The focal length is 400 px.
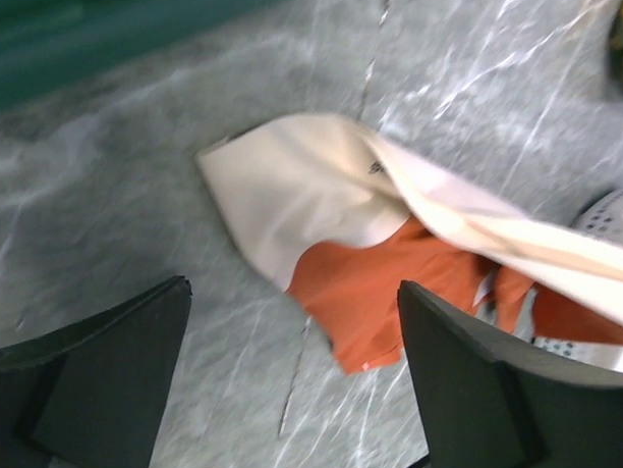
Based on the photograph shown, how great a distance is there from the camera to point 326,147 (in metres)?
0.173

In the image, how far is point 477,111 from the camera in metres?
0.242

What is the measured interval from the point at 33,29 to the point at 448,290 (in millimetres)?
268

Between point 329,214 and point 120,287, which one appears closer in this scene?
point 120,287

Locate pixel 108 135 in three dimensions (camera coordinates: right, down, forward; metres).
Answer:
(-0.062, -0.030, 0.121)

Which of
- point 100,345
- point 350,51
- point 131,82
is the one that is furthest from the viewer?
point 350,51

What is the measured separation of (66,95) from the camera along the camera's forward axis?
0.111m

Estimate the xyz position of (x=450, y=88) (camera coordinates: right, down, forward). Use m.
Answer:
(0.076, -0.079, 0.218)

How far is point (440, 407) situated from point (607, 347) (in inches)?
15.65

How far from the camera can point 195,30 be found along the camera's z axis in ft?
0.416

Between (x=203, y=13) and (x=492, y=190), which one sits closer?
(x=203, y=13)

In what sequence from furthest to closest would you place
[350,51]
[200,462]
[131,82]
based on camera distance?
[200,462], [350,51], [131,82]

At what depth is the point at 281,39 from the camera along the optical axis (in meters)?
0.147

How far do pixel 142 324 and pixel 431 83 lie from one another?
17.9cm

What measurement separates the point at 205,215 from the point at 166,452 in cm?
11.3

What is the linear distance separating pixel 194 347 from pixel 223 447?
2.72 inches

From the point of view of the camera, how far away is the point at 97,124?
119 millimetres

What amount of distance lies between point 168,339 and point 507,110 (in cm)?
25.1

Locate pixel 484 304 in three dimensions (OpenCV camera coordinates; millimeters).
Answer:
(148, 60, 340)

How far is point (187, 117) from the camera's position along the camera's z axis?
0.135m

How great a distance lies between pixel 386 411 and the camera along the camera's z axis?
30.3cm

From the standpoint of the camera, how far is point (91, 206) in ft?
0.410

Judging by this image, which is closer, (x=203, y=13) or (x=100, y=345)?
(x=100, y=345)
